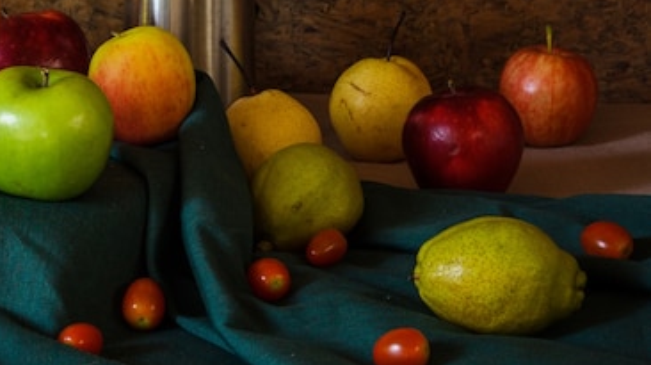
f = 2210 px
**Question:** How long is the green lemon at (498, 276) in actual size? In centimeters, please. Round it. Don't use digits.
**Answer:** nine centimetres

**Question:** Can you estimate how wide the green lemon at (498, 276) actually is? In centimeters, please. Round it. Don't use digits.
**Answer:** six centimetres

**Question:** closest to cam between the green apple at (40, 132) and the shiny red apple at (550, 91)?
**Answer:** the green apple

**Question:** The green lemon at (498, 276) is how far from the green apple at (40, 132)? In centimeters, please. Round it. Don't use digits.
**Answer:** twenty-five centimetres

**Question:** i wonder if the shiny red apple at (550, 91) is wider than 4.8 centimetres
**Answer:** yes

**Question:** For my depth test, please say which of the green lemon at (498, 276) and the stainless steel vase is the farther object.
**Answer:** the stainless steel vase

